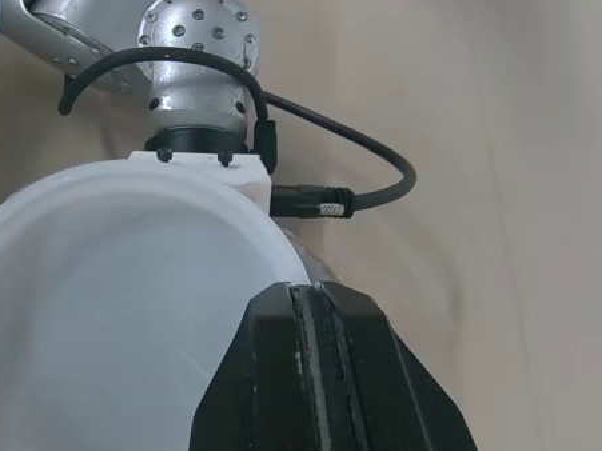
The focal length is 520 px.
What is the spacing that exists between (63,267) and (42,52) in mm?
164

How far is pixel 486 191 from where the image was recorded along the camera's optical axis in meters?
0.32

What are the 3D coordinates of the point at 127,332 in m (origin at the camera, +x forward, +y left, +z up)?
(0.113, 0.038, -0.024)

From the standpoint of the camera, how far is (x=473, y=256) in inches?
11.83

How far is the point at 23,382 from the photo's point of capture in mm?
102

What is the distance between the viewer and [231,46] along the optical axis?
0.755 feet

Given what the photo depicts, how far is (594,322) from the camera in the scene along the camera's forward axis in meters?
0.30

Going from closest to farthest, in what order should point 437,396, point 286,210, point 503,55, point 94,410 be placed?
point 437,396 → point 94,410 → point 286,210 → point 503,55

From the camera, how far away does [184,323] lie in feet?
0.37

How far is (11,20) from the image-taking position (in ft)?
0.72

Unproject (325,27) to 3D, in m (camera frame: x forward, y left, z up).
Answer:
(0.342, -0.015, 0.126)

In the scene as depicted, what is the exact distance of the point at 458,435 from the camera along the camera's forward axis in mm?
64

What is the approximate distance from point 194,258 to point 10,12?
17.3 cm

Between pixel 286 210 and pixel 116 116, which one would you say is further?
pixel 116 116

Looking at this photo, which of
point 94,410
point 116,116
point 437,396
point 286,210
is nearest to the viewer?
point 437,396

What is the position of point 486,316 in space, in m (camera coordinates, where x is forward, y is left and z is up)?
(0.288, -0.099, -0.049)

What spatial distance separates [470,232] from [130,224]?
0.24 meters

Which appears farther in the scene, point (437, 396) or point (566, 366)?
point (566, 366)

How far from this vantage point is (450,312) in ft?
0.93

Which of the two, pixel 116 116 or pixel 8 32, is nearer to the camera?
pixel 8 32

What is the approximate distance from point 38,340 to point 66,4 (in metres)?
0.17

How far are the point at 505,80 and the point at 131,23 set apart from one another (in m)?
0.24

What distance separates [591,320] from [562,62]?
0.593 feet
